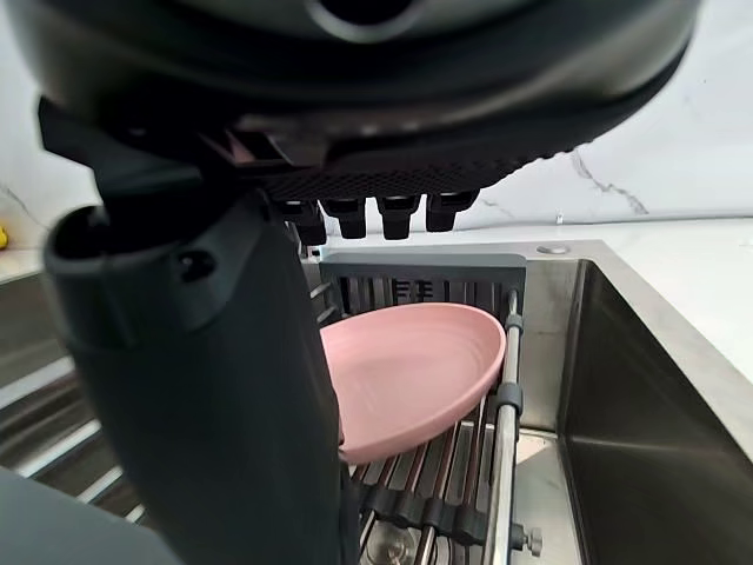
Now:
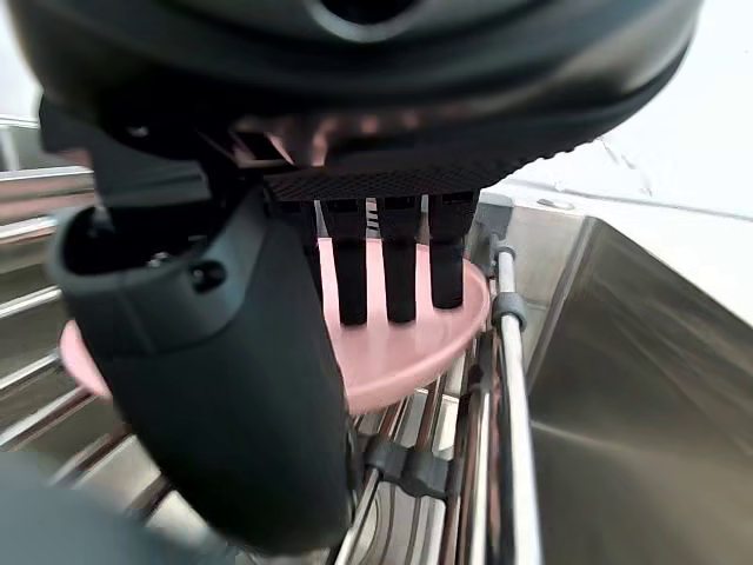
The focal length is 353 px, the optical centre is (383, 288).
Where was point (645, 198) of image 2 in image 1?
[641, 214]
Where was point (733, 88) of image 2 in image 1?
[698, 105]
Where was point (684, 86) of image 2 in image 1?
[651, 113]
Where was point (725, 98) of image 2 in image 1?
[692, 114]
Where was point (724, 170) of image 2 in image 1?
[708, 175]
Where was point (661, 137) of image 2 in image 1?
[641, 160]
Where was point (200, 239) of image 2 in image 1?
on the gripper
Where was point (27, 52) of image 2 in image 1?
on the gripper
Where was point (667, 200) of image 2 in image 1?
[662, 212]
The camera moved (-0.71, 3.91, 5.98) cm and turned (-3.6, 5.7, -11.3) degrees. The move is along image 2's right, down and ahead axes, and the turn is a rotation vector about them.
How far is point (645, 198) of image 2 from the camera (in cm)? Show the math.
Same point in image 1: (641, 214)
Lens distortion: small
Without the rotation = (641, 214) rotated by (3.6, -5.7, 11.3) degrees = (604, 242)
Disparity in y = 242 − 198 = 44 px
Pixels from centre = 242 − 288 = -46 px
Depth = (focal length × move down − pixels from centre × move ahead) / disparity = (353 × 3.91 − (-46) × 5.98) / 44 = (1380.23 − (-275.08)) / 44 = 1655.31 / 44 = 37.6 cm
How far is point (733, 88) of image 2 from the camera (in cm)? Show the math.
Same point in image 1: (698, 105)
Lens distortion: too large to triangulate
Estimated depth ≈ 32.4 cm
